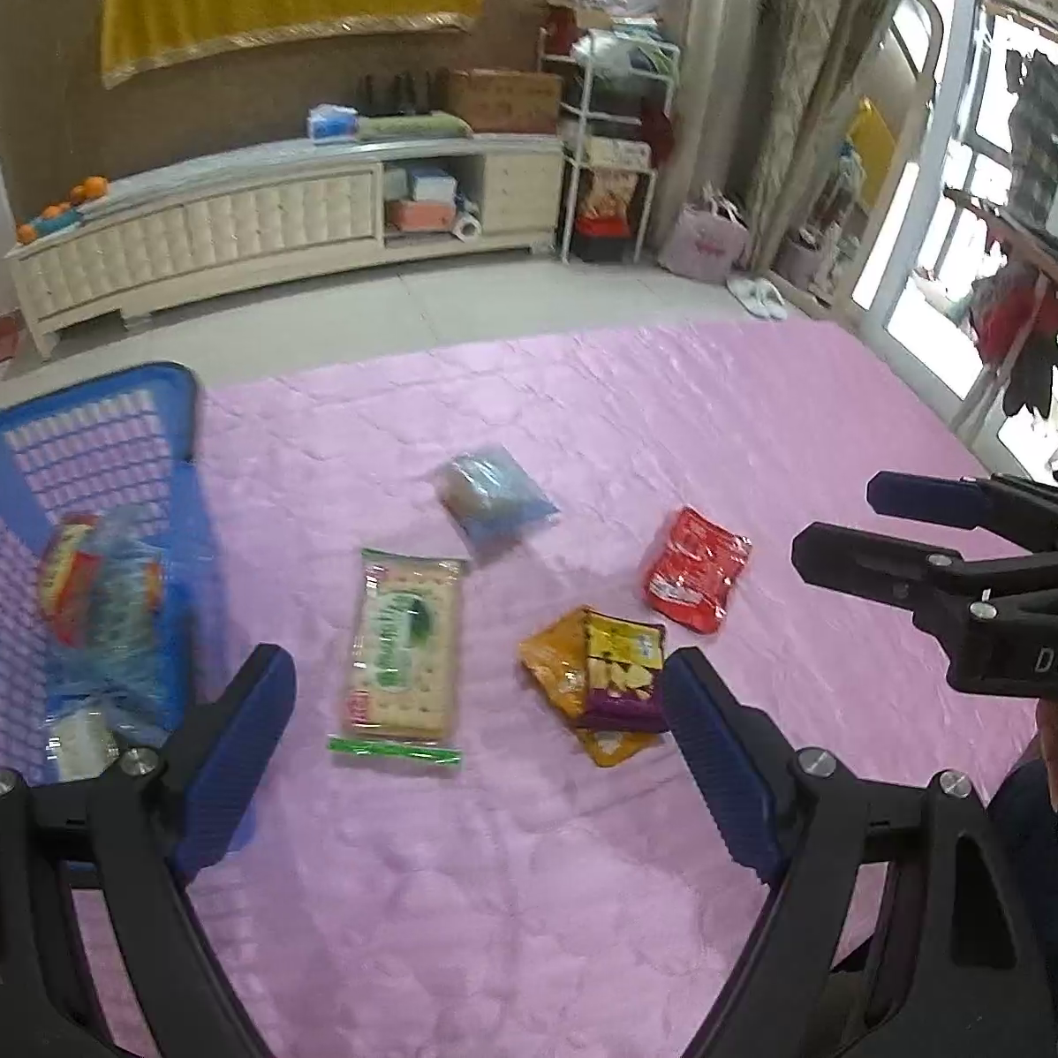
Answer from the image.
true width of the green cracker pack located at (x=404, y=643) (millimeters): 60
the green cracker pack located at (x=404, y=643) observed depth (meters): 0.29
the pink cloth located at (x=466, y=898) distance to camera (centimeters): 21
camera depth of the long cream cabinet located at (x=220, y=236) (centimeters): 124
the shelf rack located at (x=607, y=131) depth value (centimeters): 135
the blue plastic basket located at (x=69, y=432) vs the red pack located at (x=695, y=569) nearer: blue plastic basket
